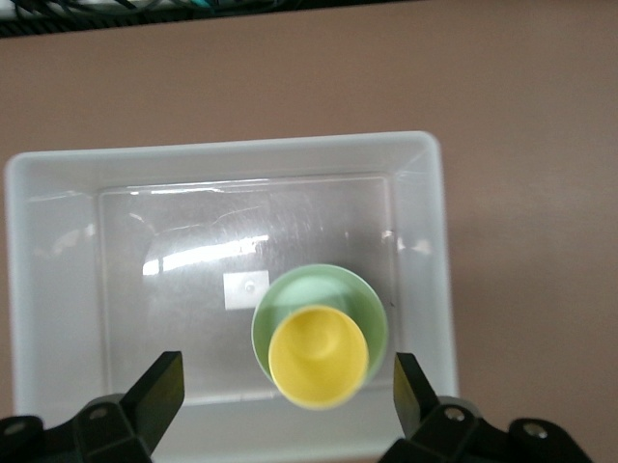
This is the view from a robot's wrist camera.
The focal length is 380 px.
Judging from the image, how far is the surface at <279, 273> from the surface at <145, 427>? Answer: 25.3 centimeters
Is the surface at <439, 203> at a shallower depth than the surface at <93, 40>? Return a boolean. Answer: true
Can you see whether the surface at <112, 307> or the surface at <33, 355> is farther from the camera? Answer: the surface at <112, 307>
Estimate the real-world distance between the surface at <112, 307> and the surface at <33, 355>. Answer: 8.9 centimeters
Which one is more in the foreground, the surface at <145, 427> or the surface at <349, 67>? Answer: the surface at <145, 427>
